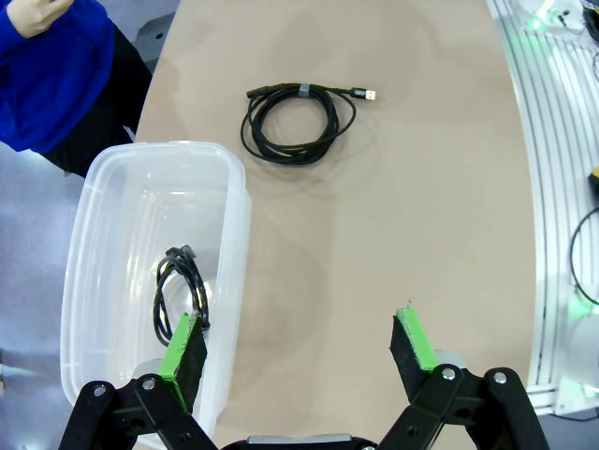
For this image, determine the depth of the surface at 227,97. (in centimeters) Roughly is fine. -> 48
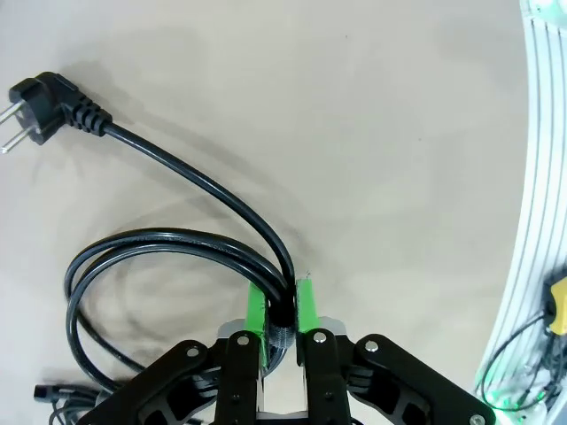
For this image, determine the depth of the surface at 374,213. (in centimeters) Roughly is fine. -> 17
